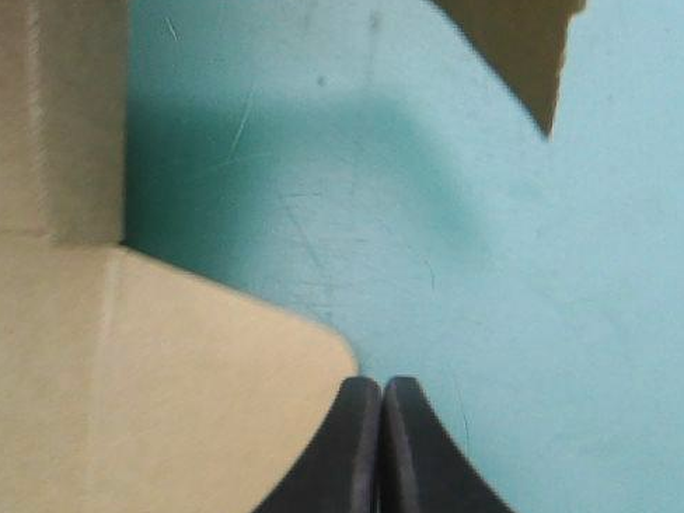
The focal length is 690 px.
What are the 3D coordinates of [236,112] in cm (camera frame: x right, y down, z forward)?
(-4.7, -6.5, 31.3)

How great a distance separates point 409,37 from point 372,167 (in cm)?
6.5

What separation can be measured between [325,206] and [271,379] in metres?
0.076

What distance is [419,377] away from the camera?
0.282 meters

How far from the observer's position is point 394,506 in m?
0.091

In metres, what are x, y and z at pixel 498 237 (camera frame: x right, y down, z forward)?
(0.066, -0.008, 0.291)

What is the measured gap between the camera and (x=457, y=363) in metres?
0.282

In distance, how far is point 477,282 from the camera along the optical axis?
0.945ft

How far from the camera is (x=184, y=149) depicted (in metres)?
0.311

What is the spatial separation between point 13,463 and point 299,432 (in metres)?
0.113

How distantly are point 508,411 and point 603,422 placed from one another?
0.037 m

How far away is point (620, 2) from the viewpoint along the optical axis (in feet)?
1.014

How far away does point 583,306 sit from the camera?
11.10 inches

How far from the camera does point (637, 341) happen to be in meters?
0.277

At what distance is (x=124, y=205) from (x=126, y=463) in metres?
0.108

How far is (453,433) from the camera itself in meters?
0.276

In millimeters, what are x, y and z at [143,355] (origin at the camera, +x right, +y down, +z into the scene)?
(-81, 40, 289)

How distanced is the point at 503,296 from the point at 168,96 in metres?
0.174
